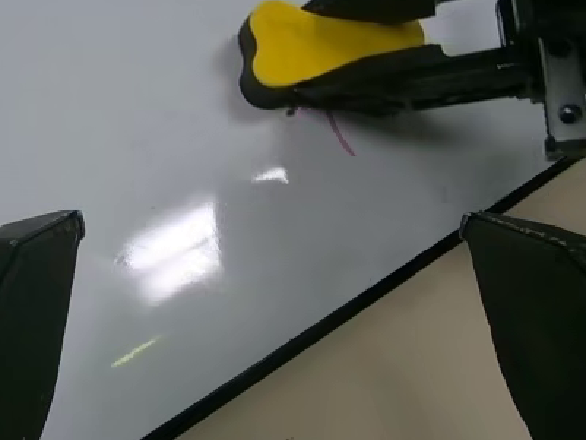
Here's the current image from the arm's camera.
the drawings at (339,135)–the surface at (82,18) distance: 0.103 metres
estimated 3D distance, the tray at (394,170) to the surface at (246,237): can't see any tray
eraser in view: true
